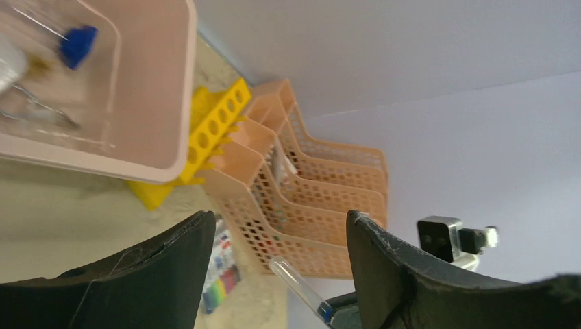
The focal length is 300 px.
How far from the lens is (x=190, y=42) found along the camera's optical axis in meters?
0.309

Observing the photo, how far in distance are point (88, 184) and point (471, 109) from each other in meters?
0.837

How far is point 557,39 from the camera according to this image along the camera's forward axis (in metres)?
0.599

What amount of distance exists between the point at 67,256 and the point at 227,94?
0.952 ft

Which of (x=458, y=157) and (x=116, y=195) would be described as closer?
(x=116, y=195)

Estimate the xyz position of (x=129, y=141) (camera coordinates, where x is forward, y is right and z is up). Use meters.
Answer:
(0.305, -0.173, 0.027)

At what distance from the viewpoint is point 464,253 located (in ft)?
0.949

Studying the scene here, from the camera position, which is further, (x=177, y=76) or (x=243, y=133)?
(x=243, y=133)

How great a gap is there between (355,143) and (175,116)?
2.117 ft

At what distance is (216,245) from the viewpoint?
516mm

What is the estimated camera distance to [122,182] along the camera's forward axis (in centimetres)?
37.9

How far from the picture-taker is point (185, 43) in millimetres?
305

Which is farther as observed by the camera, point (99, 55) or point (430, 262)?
point (99, 55)

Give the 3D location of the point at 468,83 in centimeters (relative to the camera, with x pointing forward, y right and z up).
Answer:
(74.9, 44.7, 21.4)

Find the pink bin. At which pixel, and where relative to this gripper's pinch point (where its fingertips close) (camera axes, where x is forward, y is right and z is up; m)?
(157, 90), offset (0.159, -0.136, 0.106)

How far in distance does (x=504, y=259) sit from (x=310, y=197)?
451 mm

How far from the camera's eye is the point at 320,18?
1.798 feet

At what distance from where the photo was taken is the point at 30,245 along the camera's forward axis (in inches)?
11.17
